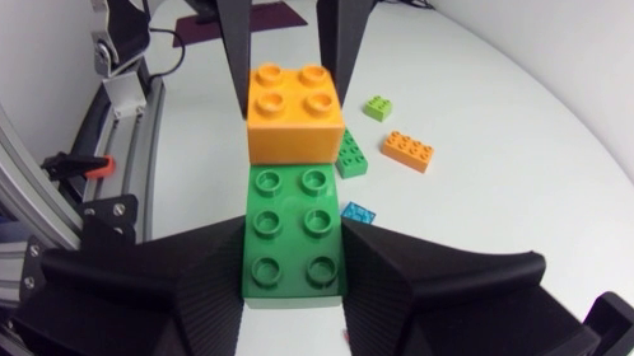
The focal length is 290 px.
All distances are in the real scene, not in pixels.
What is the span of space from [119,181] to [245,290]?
27.7cm

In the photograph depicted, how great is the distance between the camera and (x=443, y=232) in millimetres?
302

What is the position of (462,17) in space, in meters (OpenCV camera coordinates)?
(0.498, -0.515, 0.766)

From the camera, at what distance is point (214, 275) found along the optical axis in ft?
0.207

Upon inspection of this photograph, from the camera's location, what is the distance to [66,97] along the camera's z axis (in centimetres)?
129.1

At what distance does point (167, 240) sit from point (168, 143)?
36.2 centimetres

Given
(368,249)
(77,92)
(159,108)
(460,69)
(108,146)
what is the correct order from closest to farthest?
(368,249) → (108,146) → (159,108) → (460,69) → (77,92)

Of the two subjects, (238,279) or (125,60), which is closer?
(238,279)

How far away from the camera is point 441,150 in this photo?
1.264ft

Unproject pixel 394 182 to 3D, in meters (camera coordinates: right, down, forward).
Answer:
(0.094, 0.007, 0.345)

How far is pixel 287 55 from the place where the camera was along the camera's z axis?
1.807 ft

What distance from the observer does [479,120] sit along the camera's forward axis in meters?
0.438

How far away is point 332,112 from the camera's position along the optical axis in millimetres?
93

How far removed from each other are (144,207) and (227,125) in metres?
0.180

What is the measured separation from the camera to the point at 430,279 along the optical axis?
4.4 centimetres

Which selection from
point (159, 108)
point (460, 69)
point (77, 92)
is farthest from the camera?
point (77, 92)

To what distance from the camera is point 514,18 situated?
0.579m

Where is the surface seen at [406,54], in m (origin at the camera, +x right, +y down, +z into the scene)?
(0.204, -0.271, 0.582)

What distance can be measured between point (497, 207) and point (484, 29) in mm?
688

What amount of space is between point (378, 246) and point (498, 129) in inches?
18.79

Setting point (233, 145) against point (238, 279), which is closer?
point (238, 279)

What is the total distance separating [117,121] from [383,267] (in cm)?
43.1

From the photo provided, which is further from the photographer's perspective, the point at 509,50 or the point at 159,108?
the point at 509,50
